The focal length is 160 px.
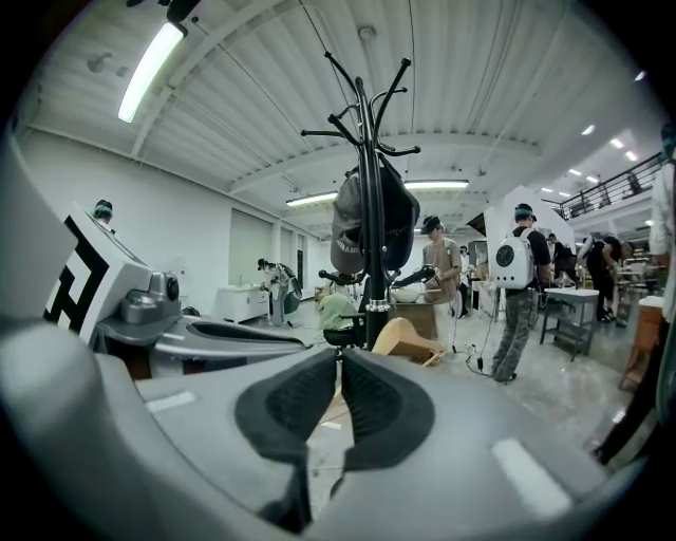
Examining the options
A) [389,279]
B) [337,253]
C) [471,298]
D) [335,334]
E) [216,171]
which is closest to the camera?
[389,279]

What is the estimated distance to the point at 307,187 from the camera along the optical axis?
10.427 feet

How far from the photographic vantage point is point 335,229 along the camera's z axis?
1.362ft

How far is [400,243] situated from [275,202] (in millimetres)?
4092

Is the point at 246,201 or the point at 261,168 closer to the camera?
the point at 261,168

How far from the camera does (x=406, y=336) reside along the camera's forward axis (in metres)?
0.27

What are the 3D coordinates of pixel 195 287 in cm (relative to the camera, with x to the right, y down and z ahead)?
(-257.2, 33.2, 228.1)

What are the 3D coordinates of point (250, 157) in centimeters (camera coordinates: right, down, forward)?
(-145.6, -182.7, 210.6)

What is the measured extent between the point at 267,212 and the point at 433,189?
4119 mm

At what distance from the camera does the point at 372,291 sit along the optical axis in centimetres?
35.2

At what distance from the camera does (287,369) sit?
0.07 meters

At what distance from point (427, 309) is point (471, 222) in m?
4.58

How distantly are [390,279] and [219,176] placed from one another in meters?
3.68

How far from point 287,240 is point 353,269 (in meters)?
4.47

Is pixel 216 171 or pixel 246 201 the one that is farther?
pixel 246 201

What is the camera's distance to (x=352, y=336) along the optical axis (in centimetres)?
154.4

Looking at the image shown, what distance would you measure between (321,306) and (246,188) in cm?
299.5

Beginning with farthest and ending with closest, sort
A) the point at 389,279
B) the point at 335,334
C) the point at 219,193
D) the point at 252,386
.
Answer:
the point at 219,193 → the point at 335,334 → the point at 389,279 → the point at 252,386

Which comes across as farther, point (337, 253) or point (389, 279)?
point (337, 253)

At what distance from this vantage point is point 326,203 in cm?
378.8

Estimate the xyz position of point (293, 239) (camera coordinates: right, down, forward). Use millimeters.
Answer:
(-1395, -899, 4625)

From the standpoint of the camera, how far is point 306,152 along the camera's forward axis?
216.7 centimetres

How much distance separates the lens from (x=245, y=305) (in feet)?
9.42
